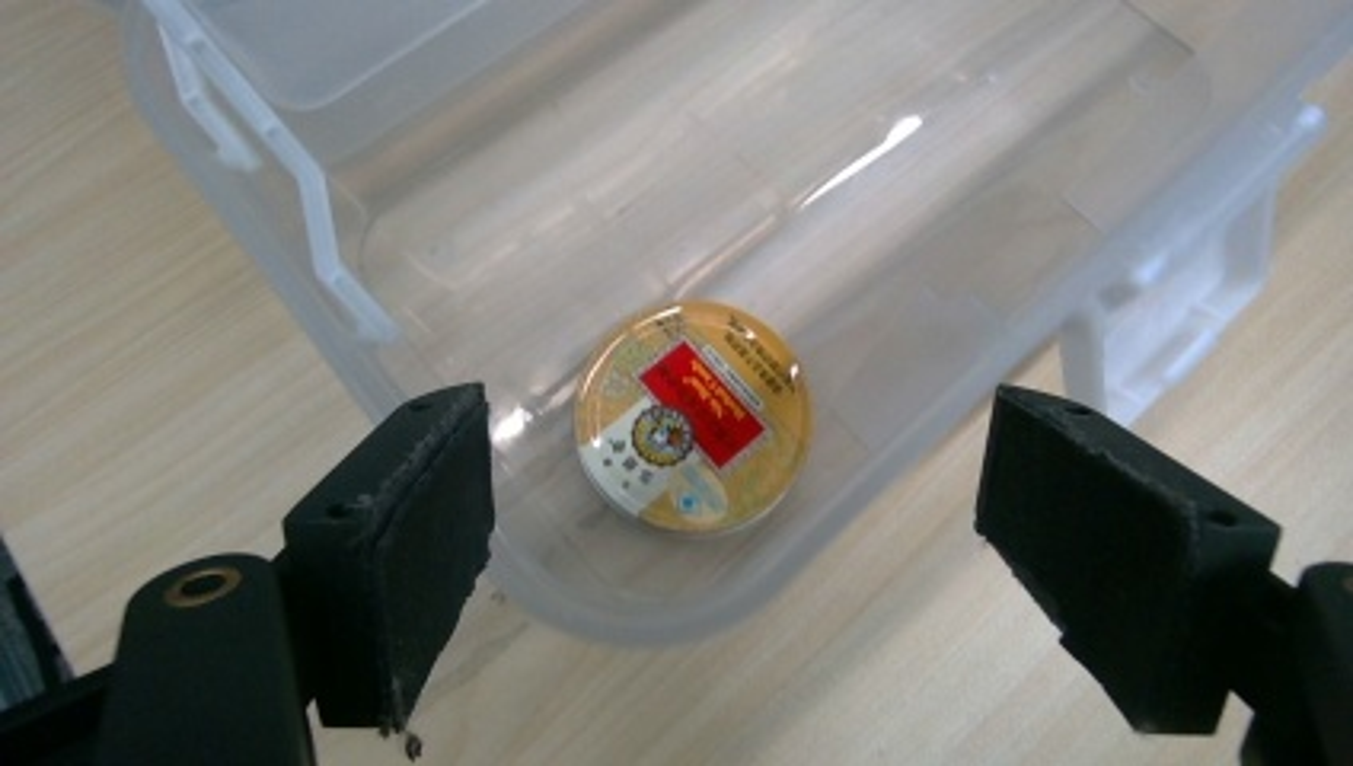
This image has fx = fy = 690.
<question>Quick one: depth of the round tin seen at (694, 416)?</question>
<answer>Roughly 20.9 cm from the viewpoint.</answer>
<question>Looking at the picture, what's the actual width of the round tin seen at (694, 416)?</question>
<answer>Best guess: 7.1 cm.</answer>
